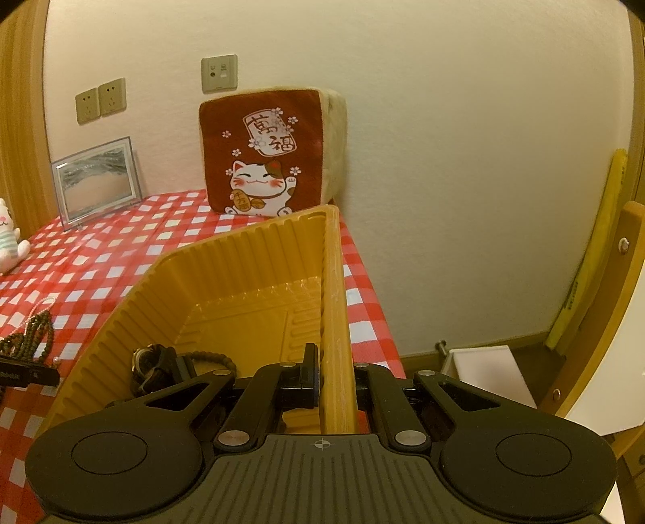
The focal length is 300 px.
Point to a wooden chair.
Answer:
(604, 322)

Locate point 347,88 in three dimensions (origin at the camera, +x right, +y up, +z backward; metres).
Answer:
(0.060, 0.445, -0.601)

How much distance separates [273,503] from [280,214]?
1.626 feet

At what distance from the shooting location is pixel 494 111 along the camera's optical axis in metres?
0.64

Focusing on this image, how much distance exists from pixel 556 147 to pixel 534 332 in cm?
90.6

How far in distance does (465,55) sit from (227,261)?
77.2cm

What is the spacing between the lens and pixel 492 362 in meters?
0.76

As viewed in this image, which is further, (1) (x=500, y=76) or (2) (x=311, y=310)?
(1) (x=500, y=76)

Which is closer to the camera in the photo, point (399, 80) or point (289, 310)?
point (289, 310)

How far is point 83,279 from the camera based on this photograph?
0.36m

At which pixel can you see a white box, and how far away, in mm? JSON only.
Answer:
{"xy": [483, 375], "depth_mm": 724}

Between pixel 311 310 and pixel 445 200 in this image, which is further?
pixel 445 200

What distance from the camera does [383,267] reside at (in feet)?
2.92

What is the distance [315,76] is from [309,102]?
0.27 metres

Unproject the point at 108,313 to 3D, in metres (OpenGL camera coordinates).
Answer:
(-0.264, -0.044, -0.301)

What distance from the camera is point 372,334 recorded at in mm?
276

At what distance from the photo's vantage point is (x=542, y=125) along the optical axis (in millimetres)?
663

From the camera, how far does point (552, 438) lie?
0.04 meters

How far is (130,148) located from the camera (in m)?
0.56
